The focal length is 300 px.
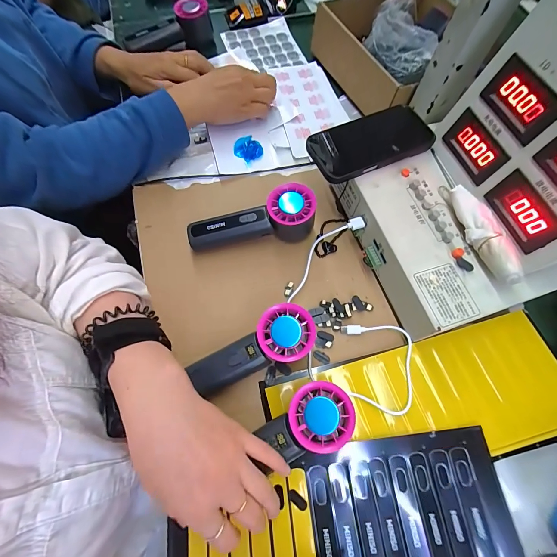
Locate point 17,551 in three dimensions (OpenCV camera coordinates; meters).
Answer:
(-0.155, 0.162, 0.179)

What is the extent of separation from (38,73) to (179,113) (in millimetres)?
251

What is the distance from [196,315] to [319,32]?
0.52m

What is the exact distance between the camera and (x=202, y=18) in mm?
515

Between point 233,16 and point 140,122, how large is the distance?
38.7cm

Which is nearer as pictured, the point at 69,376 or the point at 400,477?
the point at 69,376

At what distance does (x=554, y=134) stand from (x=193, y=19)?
564mm

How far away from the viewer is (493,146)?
0.32 metres

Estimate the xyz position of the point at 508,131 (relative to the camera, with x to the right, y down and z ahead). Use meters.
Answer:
(0.233, -0.149, 0.306)

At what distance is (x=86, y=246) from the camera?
1.019ft

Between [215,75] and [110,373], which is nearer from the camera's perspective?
[110,373]

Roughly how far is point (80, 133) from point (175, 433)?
0.36 meters

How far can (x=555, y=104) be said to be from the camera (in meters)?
0.27

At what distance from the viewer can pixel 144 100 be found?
1.234 ft

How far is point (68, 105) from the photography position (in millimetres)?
487

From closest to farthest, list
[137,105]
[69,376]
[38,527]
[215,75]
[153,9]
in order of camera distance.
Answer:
[38,527] < [69,376] < [137,105] < [215,75] < [153,9]

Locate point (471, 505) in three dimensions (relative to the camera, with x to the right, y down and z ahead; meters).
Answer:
(0.178, 0.209, 0.277)

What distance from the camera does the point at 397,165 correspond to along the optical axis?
0.37 meters

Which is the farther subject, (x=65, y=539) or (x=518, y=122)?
(x=518, y=122)

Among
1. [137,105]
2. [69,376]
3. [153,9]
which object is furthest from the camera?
[153,9]

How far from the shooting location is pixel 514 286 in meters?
0.32

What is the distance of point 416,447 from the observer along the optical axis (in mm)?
293
